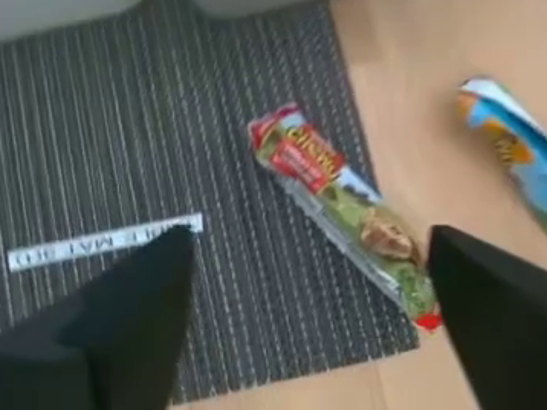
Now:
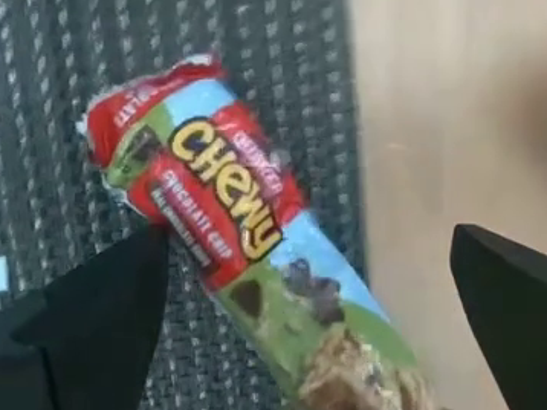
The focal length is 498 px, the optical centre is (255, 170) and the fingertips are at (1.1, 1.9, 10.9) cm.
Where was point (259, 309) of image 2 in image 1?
[336, 198]
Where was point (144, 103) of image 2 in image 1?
[269, 124]
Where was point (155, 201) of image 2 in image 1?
[283, 159]
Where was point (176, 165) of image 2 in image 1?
[290, 143]
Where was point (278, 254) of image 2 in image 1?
[340, 180]
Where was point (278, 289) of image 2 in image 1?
[343, 192]
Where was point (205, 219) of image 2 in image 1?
[306, 163]
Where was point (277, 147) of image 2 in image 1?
[328, 142]
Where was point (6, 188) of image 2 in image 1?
[201, 179]
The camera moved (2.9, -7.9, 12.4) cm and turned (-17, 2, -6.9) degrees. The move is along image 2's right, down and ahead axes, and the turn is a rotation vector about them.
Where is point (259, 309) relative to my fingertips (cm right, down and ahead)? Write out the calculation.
Match in image 1: (336, 198)
Lens distortion: small
With the camera's turn undone = (336, 198) rotated by (17, -2, 6.9) degrees = (325, 57)
Parallax in y = 57 - 309 = -252 px
Pixels from centre = 57 - 170 = -113 px
Depth = (focal length * move down - pixels from centre * move ahead) / parallax = (498 * (-7.9) - (-113) * 12.4) / (-252) = (-3934.2 - (-1401.2)) / (-252) = -2533 / (-252) = 10.1 cm
Right of the camera = (x - centre x) * depth / focal length = (259 - 255) * 10.1 / 498 = 0.1 cm
Down from the camera = (y - centre y) * depth / focal length = (309 - 170) * 10.1 / 498 = 2.8 cm
From the fingertips = (right, down, depth) - fingertips = (0.1, 2.8, 10.1) - (1.1, 1.9, 10.9) = (-1.0, 0.9, -0.8) cm
Would the fingertips close on that exact spot? yes
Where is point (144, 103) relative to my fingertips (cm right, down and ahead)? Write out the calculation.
Match in image 1: (269, 124)
Lens distortion: small
With the camera's turn undone = (269, 124) rotated by (17, -2, 6.9) degrees = (267, -32)
Parallax in y = -32 - 103 = -135 px
Pixels from centre = -32 - 170 = -202 px
Depth = (focal length * move down - pixels from centre * move ahead) / parallax = (498 * (-7.9) - (-202) * 12.4) / (-135) = (-3934.2 - (-2504.8)) / (-135) = -1429.4 / (-135) = 10.6 cm
Right of the camera = (x - centre x) * depth / focal length = (144 - 255) * 10.6 / 498 = -2.4 cm
Down from the camera = (y - centre y) * depth / focal length = (103 - 170) * 10.6 / 498 = -1.4 cm
From the fingertips = (right, down, depth) - fingertips = (-2.4, -1.4, 10.6) - (1.1, 1.9, 10.9) = (-3.5, -3.3, -0.3) cm
Would the fingertips close on that exact spot? no
